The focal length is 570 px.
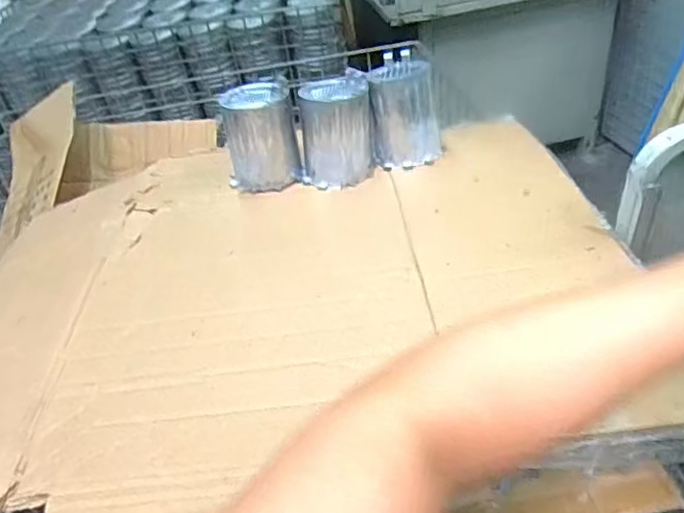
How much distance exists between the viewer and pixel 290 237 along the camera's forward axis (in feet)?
2.080

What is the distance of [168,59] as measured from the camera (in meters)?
1.546

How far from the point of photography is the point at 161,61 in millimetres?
1534

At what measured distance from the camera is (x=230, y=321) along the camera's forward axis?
54.1 centimetres

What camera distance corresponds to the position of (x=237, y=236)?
647mm

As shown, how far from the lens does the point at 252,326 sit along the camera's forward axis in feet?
1.747

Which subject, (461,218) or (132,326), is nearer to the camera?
(132,326)

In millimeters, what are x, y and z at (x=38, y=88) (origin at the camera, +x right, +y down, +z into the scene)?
(-850, -470, 1598)

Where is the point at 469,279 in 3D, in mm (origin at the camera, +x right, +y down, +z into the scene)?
(124, 22, 555)

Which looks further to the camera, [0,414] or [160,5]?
[160,5]

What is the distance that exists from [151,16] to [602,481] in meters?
1.607

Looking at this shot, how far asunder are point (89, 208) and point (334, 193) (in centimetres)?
33.3

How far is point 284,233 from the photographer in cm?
64.4

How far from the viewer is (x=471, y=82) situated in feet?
6.794

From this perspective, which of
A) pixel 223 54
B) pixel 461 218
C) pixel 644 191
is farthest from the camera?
pixel 223 54

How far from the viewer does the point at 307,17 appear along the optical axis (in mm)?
1490

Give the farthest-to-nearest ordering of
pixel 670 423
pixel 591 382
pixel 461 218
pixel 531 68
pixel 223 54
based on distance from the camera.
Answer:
pixel 531 68 > pixel 223 54 > pixel 461 218 > pixel 670 423 > pixel 591 382

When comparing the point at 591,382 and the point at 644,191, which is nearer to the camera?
the point at 591,382

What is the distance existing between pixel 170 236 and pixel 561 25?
1.806 metres

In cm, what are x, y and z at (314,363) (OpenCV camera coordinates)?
(-2.4, 9.3, 49.6)

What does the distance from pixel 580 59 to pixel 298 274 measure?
1867mm

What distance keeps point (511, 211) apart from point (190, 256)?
1.167 feet

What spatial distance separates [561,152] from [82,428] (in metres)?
2.166
